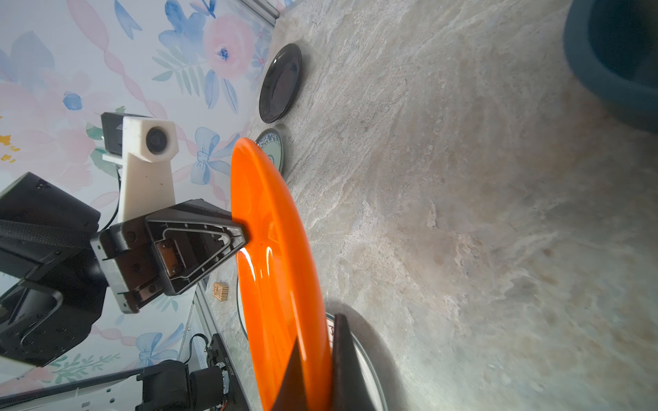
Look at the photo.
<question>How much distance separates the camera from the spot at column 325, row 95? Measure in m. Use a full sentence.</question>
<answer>In this image, the depth of the spot at column 325, row 95 is roughly 0.378 meters.</answer>
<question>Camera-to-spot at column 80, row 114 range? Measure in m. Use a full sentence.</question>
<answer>In this image, the depth of the spot at column 80, row 114 is roughly 0.464 meters.</answer>
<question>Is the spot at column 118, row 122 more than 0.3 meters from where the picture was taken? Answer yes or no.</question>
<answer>no</answer>
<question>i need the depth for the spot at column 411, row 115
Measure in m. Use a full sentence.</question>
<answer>Measured from the camera, the spot at column 411, row 115 is 0.255 meters away.</answer>
